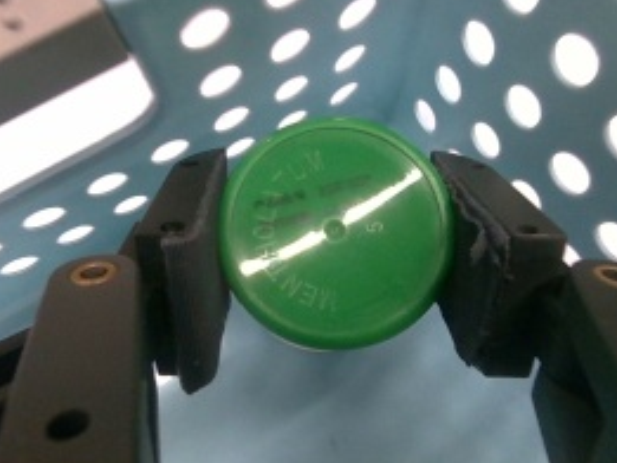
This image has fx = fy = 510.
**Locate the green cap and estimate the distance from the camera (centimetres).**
(336, 232), 8 centimeters

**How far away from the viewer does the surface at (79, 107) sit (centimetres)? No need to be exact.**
9

